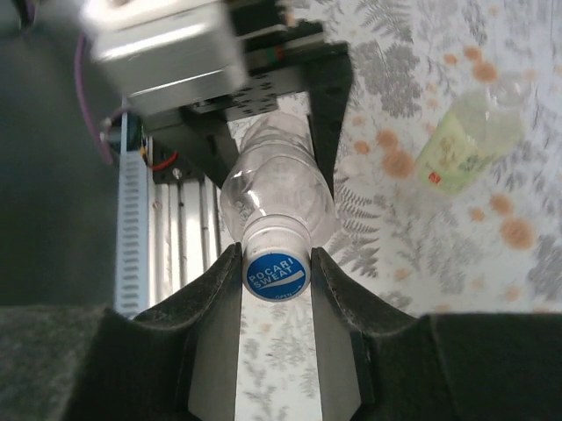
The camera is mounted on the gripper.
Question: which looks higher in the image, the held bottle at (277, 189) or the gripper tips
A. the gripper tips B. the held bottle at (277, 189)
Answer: B

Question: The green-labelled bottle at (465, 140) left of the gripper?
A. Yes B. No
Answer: B

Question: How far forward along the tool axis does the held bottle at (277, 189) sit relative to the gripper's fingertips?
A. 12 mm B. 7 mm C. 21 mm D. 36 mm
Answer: D

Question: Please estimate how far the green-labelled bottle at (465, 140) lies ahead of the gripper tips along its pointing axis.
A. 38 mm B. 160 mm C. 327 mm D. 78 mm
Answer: B

